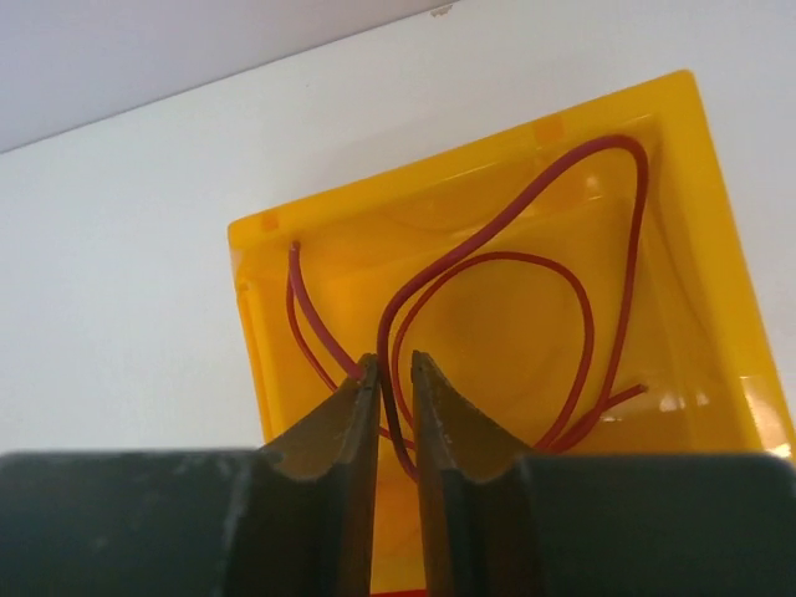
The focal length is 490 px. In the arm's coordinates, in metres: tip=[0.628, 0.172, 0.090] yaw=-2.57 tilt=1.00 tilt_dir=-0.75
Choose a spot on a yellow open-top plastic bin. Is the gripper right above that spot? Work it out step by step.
Yellow open-top plastic bin: pixel (504, 322)
Spot straight below the gripper: (452, 355)
Gap right in the picture ≈ 0.023 m
Gap up in the picture ≈ 0.014 m
Picture right, in the arm's axes = (cos(yaw), sin(yaw)) = (cos(-2.57), sin(-2.57)) = (-0.841, -0.541)
Picture up, in the arm's axes = (-sin(yaw), cos(yaw)) = (0.541, -0.841)
Move = gap right · picture right + gap up · picture up = 0.023 · (-0.841, -0.541) + 0.014 · (0.541, -0.841) = (-0.012, -0.024) m
Target = tip + move = (0.628, 0.172) + (-0.012, -0.024) = (0.616, 0.148) m
Length of the move = √((-0.012)² + (-0.024)²) = 0.027 m
Lined up (within 0.02 m)? 0.027 ≥ 0.02, so no
